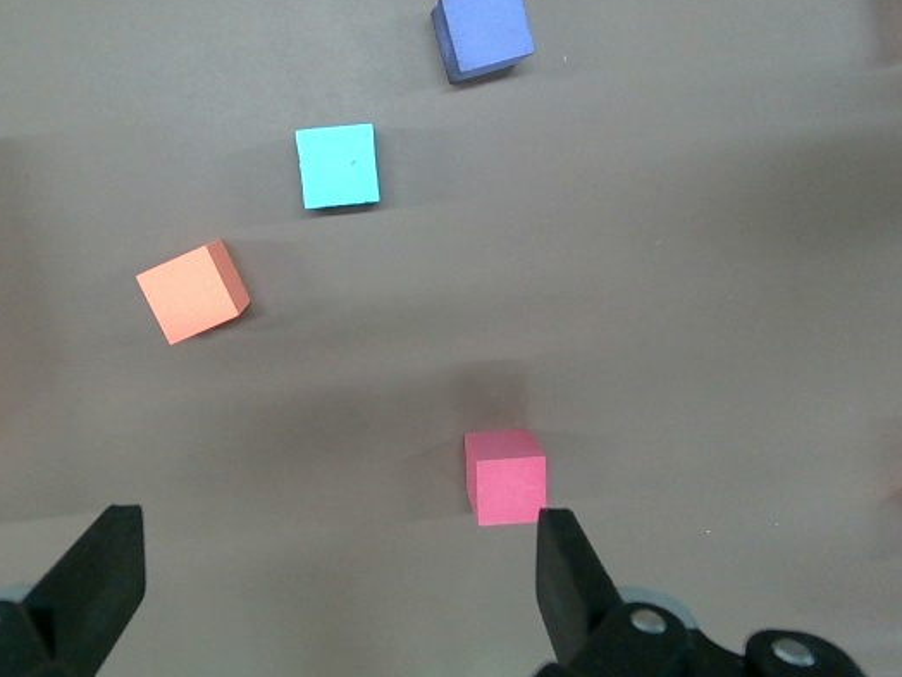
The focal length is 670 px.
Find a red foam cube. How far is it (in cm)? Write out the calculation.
Position in the image: (505, 460)
Edge pixels: (504, 432), (509, 523)
Size in the image = √((509 - 504)² + (523 - 432)²) = 91 px
True size ≈ 7.7 cm
Depth = focal length · true size / size in the image = 670 · 7.7 / 91 = 56.7 cm
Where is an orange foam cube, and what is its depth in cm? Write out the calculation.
Position in the image: (195, 290)
Edge pixels: (180, 257), (211, 328)
Size in the image = √((211 - 180)² + (328 - 257)²) = 77 px
True size ≈ 5.9 cm
Depth = focal length · true size / size in the image = 670 · 5.9 / 77 = 51.3 cm
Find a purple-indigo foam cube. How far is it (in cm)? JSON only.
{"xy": [481, 26], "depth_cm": 49.2}
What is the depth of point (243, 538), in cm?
61.0
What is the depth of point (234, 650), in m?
0.627
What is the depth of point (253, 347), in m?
0.583
